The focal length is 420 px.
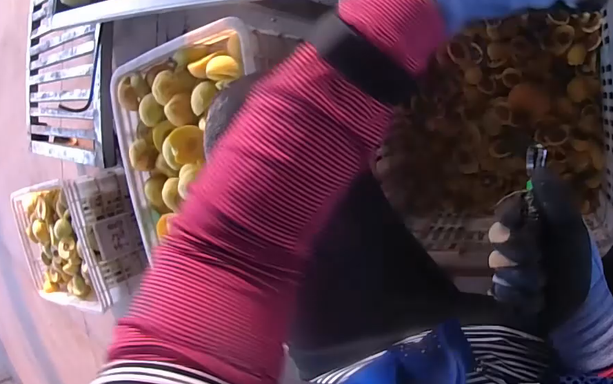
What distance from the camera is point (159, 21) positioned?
3.336 feet

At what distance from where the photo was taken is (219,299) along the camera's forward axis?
0.720 feet

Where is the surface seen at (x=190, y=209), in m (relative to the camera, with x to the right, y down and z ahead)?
(-0.069, 0.012, 0.244)

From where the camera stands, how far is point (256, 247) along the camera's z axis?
240 millimetres

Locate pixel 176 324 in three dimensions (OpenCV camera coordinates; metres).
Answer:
(-0.069, 0.069, 0.205)

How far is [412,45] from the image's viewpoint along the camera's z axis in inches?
8.18

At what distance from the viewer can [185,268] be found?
22.4 cm

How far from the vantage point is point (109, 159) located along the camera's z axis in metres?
0.994

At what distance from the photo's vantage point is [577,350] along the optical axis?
26.1 cm

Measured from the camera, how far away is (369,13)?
0.208 metres

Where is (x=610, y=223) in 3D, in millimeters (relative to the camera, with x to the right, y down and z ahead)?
(398, 59, 460)

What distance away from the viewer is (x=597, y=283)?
0.253m
